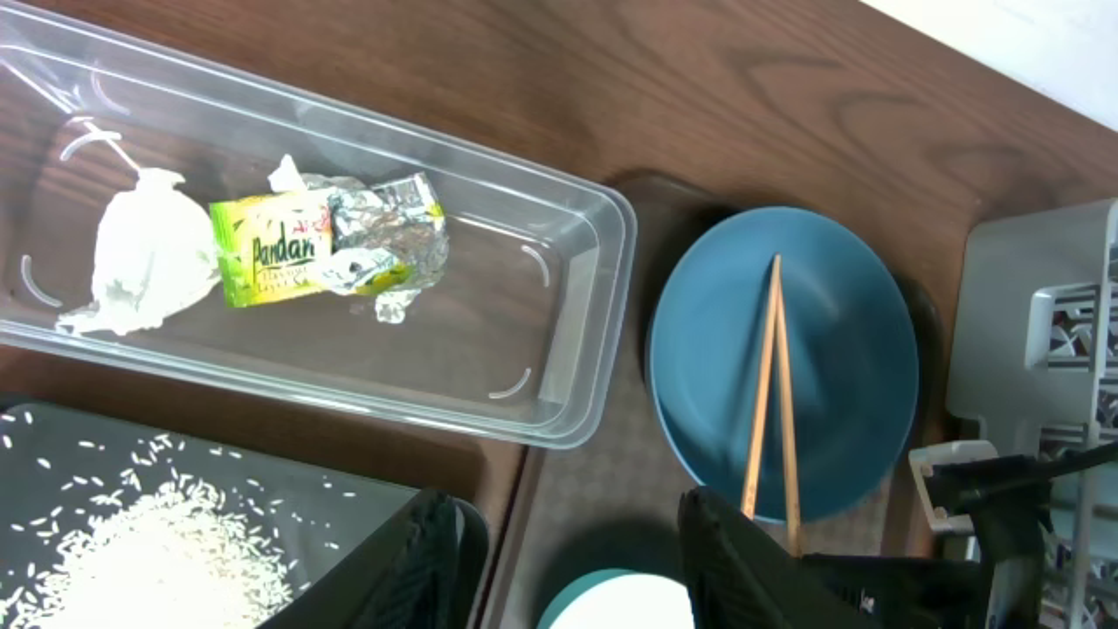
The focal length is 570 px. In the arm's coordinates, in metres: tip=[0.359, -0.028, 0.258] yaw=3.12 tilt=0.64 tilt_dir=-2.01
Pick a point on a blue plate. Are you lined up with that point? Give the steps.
Blue plate: at (851, 339)
Going straight down, the gripper lands at: (449, 431)
Error right in the picture ≈ 0.294 m
Error up in the picture ≈ 0.055 m
Picture right, in the arm's axes = (cos(yaw), sin(yaw)) = (cos(3.12), sin(3.12)) = (-1.000, 0.022)
Picture up, in the arm's axes = (-sin(yaw), cos(yaw)) = (-0.022, -1.000)
Move = error right × picture right + error up × picture up = 0.294 × (-1.000, 0.022) + 0.055 × (-0.022, -1.000) = (-0.295, -0.049) m
New position = tip + move = (0.359, -0.028) + (-0.295, -0.049) = (0.064, -0.077) m
Distance to move = √((-0.295)² + (-0.049)²) = 0.299 m
Lined up (within 0.02 m)? 0.299 ≥ 0.02, so no
